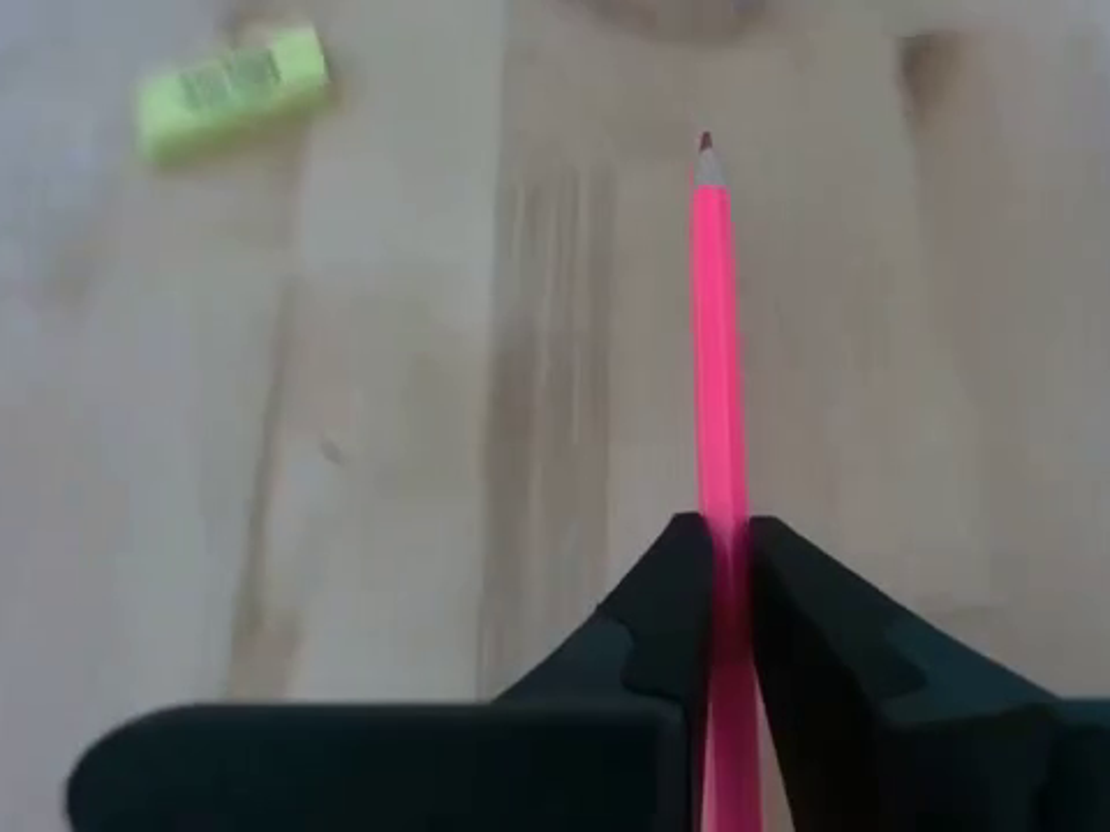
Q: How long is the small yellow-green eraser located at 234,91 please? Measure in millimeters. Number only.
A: 49
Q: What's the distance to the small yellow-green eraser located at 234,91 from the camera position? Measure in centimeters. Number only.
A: 17.3
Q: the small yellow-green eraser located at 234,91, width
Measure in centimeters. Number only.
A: 2.1
